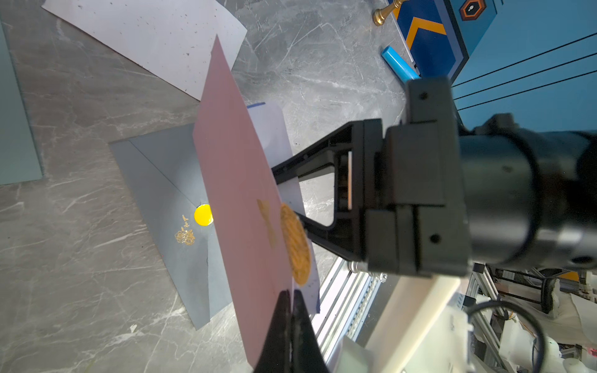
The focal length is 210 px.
the white sheet at (145, 34) distance from lens: 23.8 centimeters.
depth to the grey-blue envelope at (162, 174): 24.0 centimeters.
proximity winner the yellow sticker at (201, 215) vs the blue marker at (398, 66): The yellow sticker.
more remote of the point at (44, 213) and the brass stamp at (384, 13): The brass stamp at (384, 13).
